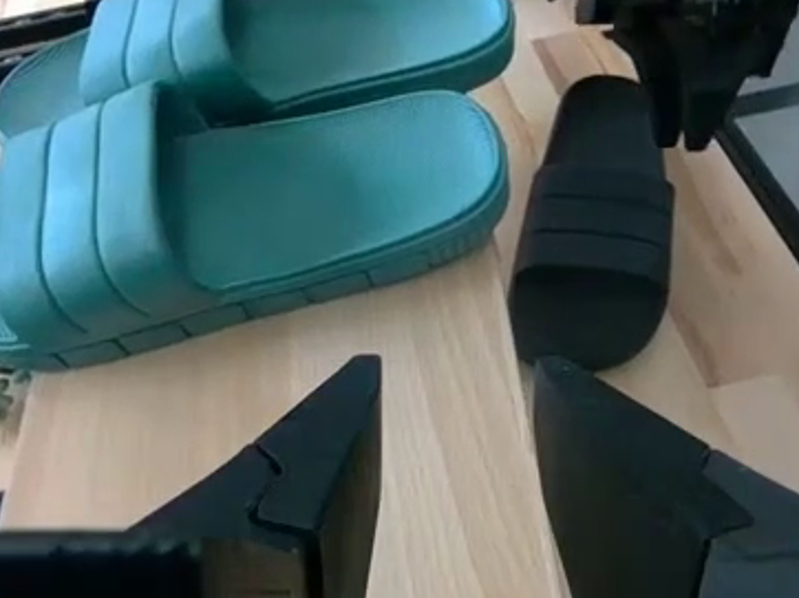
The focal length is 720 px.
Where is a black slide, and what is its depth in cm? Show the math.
Pixel: (590, 276)
Edges: (527, 212), (669, 231)
Size in pixels = √((669 - 527)² + (231 - 212)²) = 143 px
True size ≈ 8.8 cm
Depth = focal length · true size / size in pixels = 720 · 8.8 / 143 = 44.3 cm
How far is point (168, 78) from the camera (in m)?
0.315
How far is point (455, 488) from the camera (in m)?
0.264
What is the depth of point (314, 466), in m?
0.069
